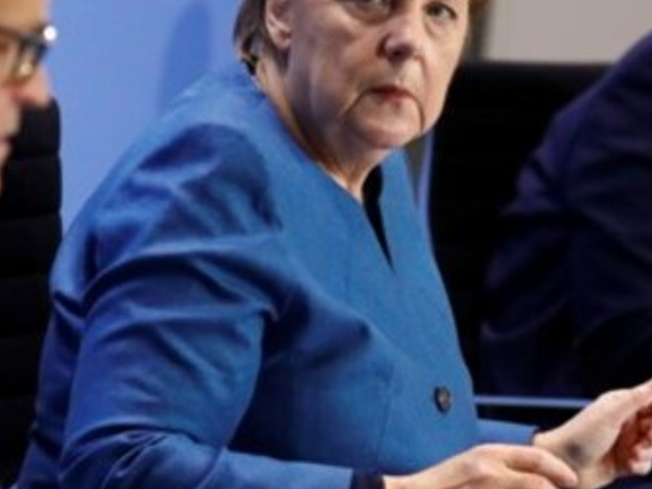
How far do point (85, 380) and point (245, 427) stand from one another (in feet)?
0.87

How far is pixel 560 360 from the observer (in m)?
8.94

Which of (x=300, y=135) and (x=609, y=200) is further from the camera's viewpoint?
(x=609, y=200)

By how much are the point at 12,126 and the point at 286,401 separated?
78.4 inches

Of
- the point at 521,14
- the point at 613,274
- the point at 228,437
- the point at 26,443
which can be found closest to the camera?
the point at 228,437

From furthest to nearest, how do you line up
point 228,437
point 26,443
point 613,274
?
point 613,274 > point 26,443 > point 228,437

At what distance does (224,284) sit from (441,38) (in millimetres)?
623

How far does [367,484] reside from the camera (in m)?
5.68

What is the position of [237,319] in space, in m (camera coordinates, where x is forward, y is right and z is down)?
(5.75, -0.09, 0.08)

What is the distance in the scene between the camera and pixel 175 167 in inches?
235

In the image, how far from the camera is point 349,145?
6193 millimetres

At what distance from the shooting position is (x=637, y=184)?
8.69 meters

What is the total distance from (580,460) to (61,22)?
308 cm

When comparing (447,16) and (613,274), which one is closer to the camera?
(447,16)

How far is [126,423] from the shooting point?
5.67 m

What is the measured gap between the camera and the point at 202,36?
1012 centimetres

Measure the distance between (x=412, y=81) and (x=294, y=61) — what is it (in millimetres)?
140

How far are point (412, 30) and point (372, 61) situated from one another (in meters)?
0.06

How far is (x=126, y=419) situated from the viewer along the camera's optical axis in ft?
18.6

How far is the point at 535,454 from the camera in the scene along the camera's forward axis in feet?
18.4

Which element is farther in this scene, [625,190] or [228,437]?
[625,190]

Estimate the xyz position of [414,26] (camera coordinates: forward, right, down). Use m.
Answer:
(6.17, 0.10, -0.24)

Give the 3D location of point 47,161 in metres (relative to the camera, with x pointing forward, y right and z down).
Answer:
(6.93, -0.35, -0.10)
